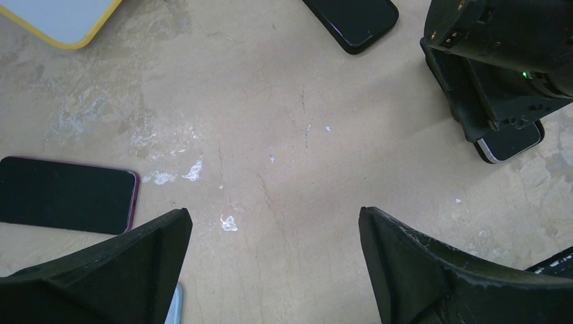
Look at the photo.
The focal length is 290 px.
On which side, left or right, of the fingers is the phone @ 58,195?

Left.

